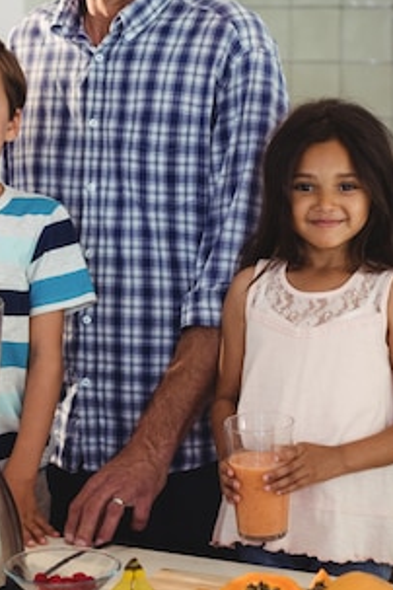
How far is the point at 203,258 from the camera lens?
2307 millimetres

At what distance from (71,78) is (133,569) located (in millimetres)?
989

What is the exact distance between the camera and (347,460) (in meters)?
2.04

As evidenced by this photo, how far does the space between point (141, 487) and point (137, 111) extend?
61cm

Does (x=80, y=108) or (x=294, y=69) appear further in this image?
(x=294, y=69)

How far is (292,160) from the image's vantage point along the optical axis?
2.19 meters

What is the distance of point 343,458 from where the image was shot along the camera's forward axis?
203cm

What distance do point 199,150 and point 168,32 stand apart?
191 millimetres

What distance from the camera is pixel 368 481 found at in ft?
7.00

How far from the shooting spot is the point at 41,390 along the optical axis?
2.05 metres

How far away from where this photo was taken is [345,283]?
2.19m

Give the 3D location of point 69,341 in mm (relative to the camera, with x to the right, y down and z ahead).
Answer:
(-200, 73, 2378)

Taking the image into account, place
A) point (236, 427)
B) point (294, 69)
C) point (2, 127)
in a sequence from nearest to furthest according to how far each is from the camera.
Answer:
1. point (236, 427)
2. point (2, 127)
3. point (294, 69)

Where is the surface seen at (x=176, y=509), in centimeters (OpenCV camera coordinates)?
(-3, 33, 234)

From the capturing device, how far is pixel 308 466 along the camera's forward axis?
1988mm

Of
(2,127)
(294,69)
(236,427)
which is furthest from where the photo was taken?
(294,69)

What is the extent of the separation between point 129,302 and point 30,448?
1.26ft

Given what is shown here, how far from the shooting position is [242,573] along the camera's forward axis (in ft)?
5.96

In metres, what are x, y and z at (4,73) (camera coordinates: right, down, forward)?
(-0.27, -0.31, 2.13)

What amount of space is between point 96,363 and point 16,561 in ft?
2.41

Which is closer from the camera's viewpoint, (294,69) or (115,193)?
(115,193)

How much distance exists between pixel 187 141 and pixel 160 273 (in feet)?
0.68
